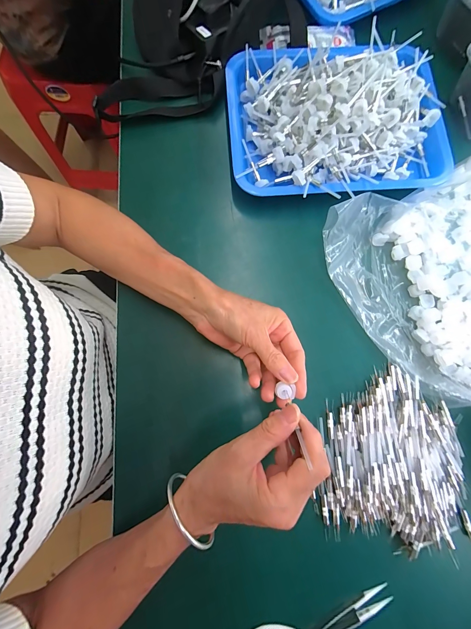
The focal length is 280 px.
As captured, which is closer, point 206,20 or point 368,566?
point 368,566

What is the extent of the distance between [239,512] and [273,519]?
0.027 metres

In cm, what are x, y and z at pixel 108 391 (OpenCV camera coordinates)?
(-15.2, 9.2, 33.1)

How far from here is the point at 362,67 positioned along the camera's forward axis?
0.341 metres

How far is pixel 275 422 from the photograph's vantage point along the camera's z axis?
0.219 m

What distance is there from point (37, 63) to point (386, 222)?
85.7cm

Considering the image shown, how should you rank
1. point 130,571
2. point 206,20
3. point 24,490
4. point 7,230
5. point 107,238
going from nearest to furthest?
point 24,490 < point 130,571 < point 7,230 < point 107,238 < point 206,20

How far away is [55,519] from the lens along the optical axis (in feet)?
0.764

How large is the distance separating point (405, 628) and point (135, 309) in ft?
1.564

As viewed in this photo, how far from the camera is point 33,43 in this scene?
60.0cm

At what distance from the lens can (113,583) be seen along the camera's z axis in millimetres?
230

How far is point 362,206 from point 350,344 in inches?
6.31

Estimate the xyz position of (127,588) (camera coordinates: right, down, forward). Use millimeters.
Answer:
(-90, 228, 230)

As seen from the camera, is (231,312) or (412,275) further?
(412,275)

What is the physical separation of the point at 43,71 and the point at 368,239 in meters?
0.870

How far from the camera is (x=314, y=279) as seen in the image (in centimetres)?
34.6

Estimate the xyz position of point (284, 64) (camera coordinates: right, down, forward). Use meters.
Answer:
(0.066, -0.335, 0.370)

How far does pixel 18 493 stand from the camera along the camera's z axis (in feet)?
0.650

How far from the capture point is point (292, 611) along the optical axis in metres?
0.287

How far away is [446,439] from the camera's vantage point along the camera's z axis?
0.306 meters

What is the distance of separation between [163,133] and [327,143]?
229mm

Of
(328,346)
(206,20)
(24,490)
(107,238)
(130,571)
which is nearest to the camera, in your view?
(24,490)
